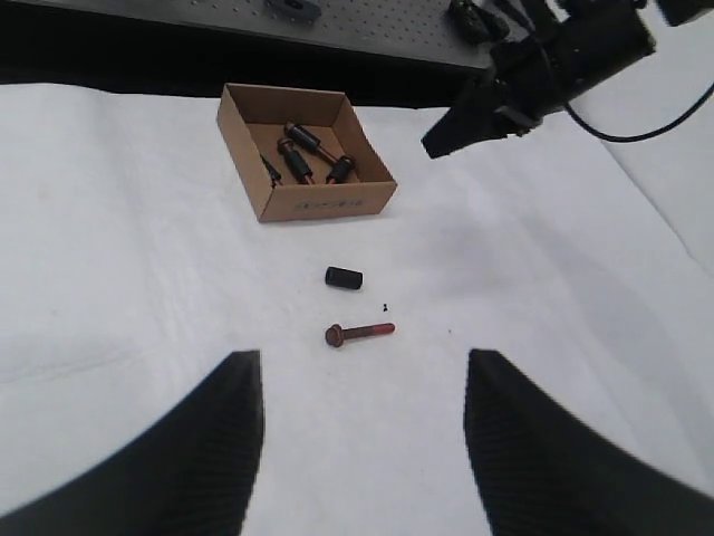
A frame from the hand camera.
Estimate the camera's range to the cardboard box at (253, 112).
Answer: It's about 613 millimetres away.
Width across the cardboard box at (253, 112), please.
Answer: That'd be about 156 millimetres.
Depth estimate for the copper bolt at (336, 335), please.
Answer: Roughly 477 millimetres from the viewpoint.
